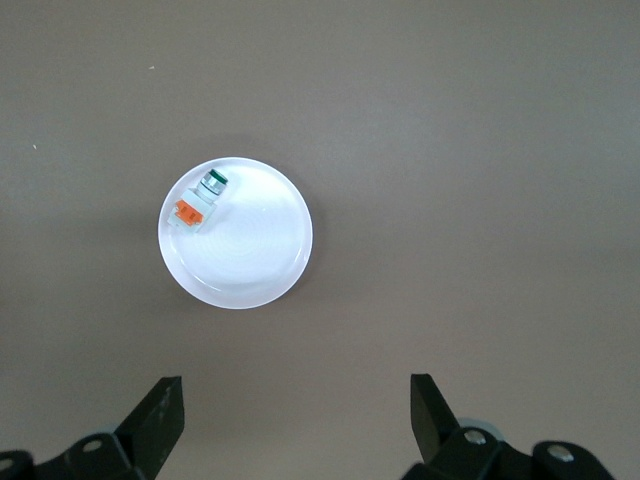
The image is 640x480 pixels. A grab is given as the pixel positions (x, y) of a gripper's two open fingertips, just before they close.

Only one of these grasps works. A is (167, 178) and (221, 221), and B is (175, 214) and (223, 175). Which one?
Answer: A

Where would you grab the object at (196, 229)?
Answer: [[176, 171], [221, 218]]

